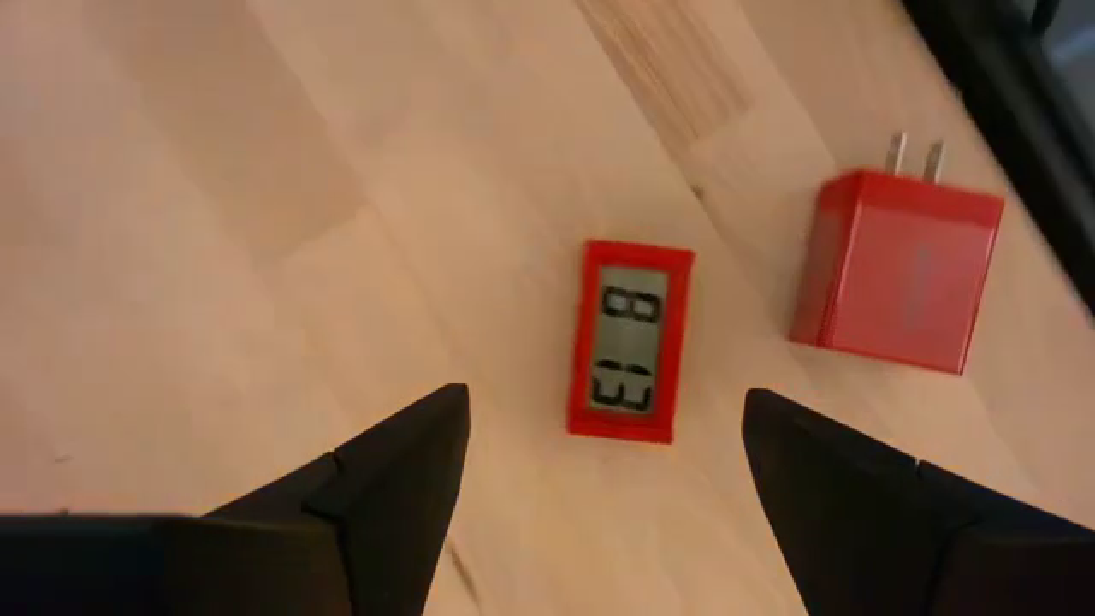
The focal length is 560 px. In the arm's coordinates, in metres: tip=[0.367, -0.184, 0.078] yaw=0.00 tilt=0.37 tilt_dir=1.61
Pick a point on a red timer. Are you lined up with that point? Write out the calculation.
Red timer: at (632, 339)
Spot straight below the gripper: (589, 378)
Error right in the image ≈ 0.013 m
Error up in the image ≈ 0.012 m
Image right, in the arm's axes = (cos(yaw), sin(yaw)) = (cos(0.00), sin(0.00)) = (1.000, 0.000)
Image up, in the arm's axes = (-sin(yaw), cos(yaw)) = (0.000, 1.000)
Move = error right × image right + error up × image up = 0.013 × (1.000, 0.000) + 0.012 × (0.000, 1.000) = (0.013, 0.012) m
New position = tip + move = (0.367, -0.184) + (0.013, 0.012) = (0.380, -0.172) m
Length of the move = √(0.013² + 0.012²) = 0.018 m
Lined up (within 0.02 m)? 0.018 < 0.02, so yes
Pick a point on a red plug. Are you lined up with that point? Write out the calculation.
Red plug: at (899, 271)
Spot straight below the gripper: (589, 378)
Error right in the image ≈ 0.089 m
Error up in the image ≈ 0.032 m
Image right, in the arm's axes = (cos(yaw), sin(yaw)) = (cos(0.00), sin(0.00)) = (1.000, 0.000)
Image up, in the arm's axes = (-sin(yaw), cos(yaw)) = (0.000, 1.000)
Move = error right × image right + error up × image up = 0.089 × (1.000, 0.000) + 0.032 × (0.000, 1.000) = (0.089, 0.032) m
New position = tip + move = (0.367, -0.184) + (0.089, 0.032) = (0.456, -0.152) m
Length of the move = √(0.089² + 0.032²) = 0.095 m
Lined up (within 0.02 m)? 0.095 ≥ 0.02, so no
